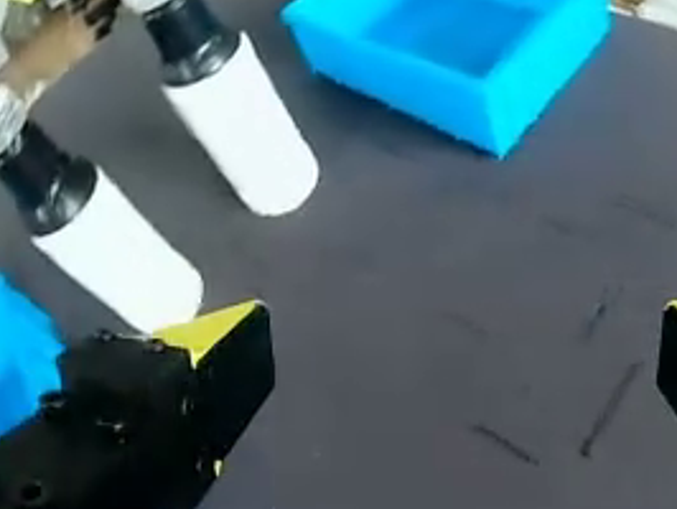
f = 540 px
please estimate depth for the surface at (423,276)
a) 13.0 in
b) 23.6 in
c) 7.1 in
a
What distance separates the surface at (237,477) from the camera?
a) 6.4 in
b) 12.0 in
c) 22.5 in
b
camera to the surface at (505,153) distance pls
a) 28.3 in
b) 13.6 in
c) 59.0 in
b
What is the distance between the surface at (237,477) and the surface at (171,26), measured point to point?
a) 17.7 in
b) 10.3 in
b
